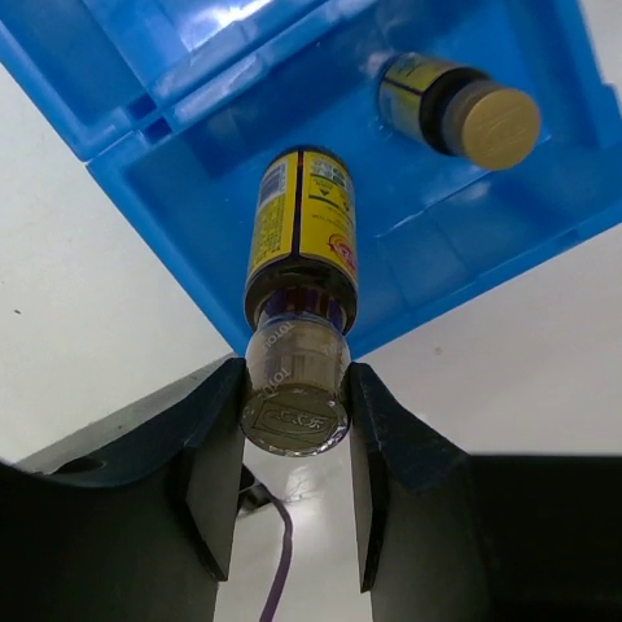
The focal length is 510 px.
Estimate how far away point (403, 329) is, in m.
0.265
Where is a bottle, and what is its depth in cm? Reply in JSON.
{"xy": [446, 104], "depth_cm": 20.2}
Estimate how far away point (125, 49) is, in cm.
29.1
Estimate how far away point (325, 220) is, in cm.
17.8
